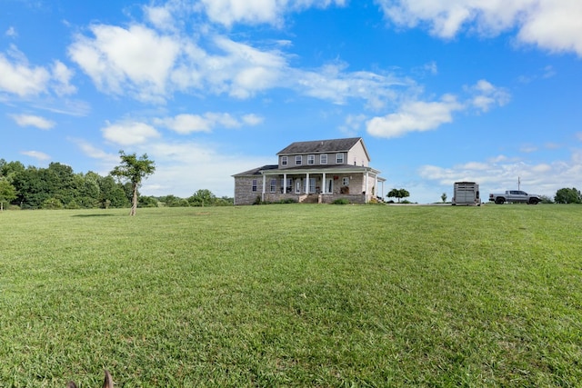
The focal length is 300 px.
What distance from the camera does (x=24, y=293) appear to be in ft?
13.1

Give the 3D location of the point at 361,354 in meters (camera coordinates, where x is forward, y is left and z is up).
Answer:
(2.64, -0.61, -1.40)

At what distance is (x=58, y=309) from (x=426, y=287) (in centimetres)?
455

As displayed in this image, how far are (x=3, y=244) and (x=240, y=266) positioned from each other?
6638mm

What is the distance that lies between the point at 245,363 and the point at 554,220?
12.7m

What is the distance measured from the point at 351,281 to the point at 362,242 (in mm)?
2763

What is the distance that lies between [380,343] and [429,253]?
11.8 ft

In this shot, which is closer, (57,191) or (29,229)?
(29,229)

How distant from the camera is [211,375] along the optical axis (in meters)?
2.38

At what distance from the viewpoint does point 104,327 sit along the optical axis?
3094 millimetres

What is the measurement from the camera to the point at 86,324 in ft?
10.3

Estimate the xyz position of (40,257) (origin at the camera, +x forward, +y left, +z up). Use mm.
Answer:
(5898, 4855, -1233)

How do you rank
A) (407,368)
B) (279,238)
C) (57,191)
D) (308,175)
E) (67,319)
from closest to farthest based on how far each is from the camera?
(407,368)
(67,319)
(279,238)
(308,175)
(57,191)

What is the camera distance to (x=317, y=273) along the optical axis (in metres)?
4.69

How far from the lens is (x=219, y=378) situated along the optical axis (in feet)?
7.72

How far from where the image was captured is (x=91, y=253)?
6227 millimetres

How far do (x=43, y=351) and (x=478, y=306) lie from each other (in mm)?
4472

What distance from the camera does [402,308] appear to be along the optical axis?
3.48 meters

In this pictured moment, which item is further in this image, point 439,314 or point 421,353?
point 439,314

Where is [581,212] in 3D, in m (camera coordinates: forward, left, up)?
(14.39, -13.74, -0.86)

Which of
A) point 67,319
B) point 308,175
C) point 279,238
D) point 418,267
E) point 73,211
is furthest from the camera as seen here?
point 308,175

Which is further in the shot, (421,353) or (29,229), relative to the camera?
(29,229)

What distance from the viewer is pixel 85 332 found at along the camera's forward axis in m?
3.01
